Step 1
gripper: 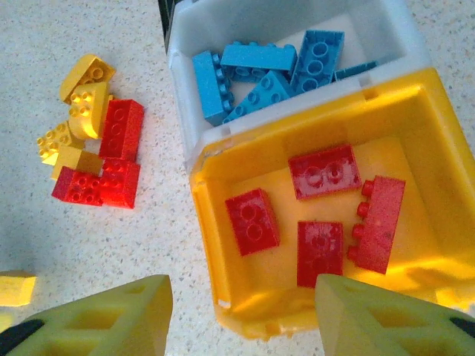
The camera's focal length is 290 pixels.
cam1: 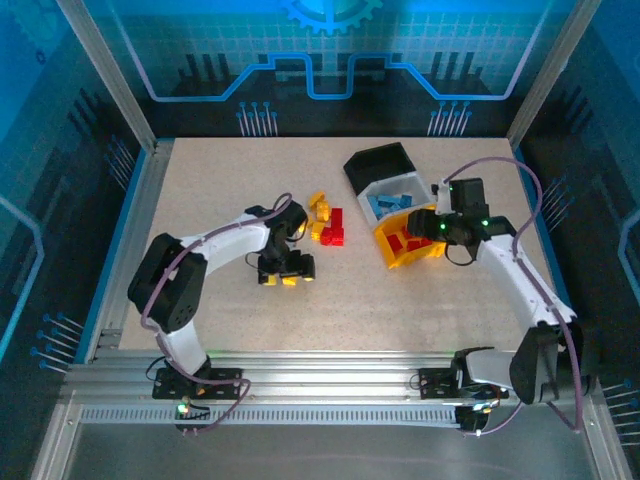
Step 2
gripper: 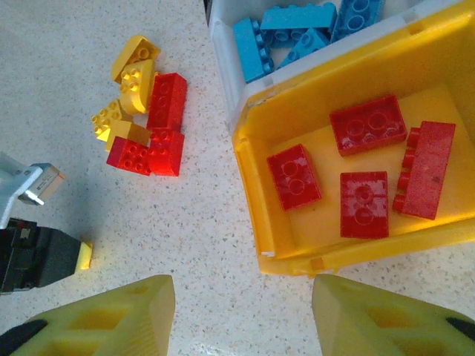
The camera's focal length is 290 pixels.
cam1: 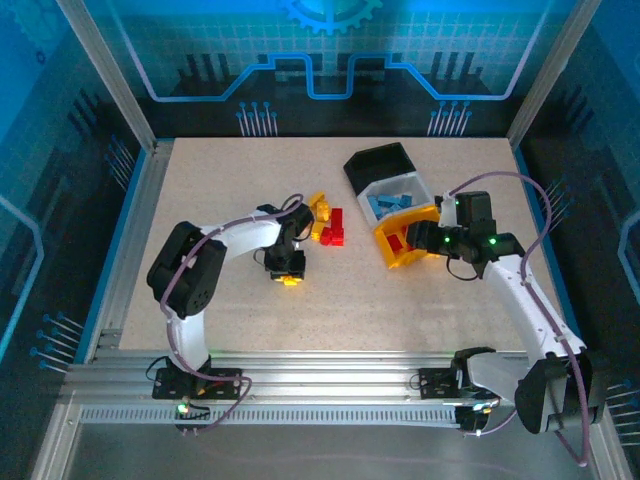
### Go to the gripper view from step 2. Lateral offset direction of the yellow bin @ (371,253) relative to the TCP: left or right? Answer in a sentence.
The yellow bin @ (371,253) is positioned to the gripper's right.

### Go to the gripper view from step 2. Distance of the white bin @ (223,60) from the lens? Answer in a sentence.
The white bin @ (223,60) sits 26.6 cm from the camera.

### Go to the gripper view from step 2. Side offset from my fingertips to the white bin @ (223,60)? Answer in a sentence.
Laterally, the white bin @ (223,60) lies away from the gripper tips by 1.6 cm left.

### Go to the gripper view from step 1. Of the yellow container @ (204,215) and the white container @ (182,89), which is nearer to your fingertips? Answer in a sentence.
Of the white container @ (182,89) and the yellow container @ (204,215), the fingertips are closer to the yellow container.

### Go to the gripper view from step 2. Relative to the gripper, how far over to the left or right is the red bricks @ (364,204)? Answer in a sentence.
To be in line with the red bricks @ (364,204), the fingertips should slide 8.8 cm right.

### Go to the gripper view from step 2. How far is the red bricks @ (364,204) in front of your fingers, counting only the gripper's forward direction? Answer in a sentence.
In the gripper's forward direction, the gap from the tips to the red bricks @ (364,204) measures 11.1 cm.

